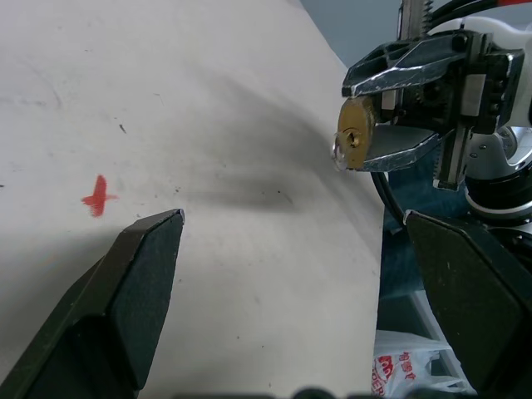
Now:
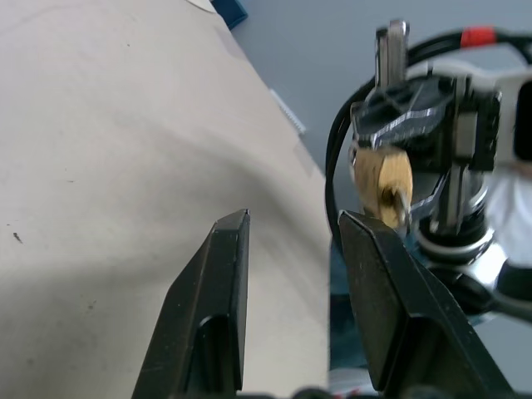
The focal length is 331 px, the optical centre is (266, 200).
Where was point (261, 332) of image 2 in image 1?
[320, 253]
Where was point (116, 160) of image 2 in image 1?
[191, 90]
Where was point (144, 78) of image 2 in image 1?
[210, 22]
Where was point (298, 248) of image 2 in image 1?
[356, 192]
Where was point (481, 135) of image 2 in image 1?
moved
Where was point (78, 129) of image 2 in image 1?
[159, 60]
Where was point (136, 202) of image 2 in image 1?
[209, 126]
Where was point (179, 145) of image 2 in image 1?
[243, 84]
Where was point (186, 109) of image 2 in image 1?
[249, 53]
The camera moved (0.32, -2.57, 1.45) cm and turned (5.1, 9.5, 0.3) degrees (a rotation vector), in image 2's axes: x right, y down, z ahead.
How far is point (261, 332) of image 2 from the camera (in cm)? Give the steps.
Same point in image 1: (320, 253)
Lens distortion: small
Without the rotation = (320, 253) rotated by (-5.1, -9.5, -0.3) degrees = (265, 283)
Parallax in y = 283 - 332 = -49 px
Pixels from centre = 283 - 200 = 83 px
Depth = (focal length * move down - pixels from centre * move ahead) / parallax = (331 * (-2.57) - 83 * 1.45) / (-49) = (-850.67 - 120.35) / (-49) = -971.02 / (-49) = 19.8 cm
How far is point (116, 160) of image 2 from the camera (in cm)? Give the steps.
Same point in image 1: (191, 90)
Lens distortion: small
Without the rotation = (191, 90) rotated by (-5.1, -9.5, -0.3) degrees = (133, 118)
Parallax in y = 118 - 160 = -42 px
Pixels from centre = 118 - 200 = -82 px
Depth = (focal length * move down - pixels from centre * move ahead) / parallax = (331 * (-2.57) - (-82) * 1.45) / (-42) = (-850.67 - (-118.9)) / (-42) = -731.77 / (-42) = 17.4 cm
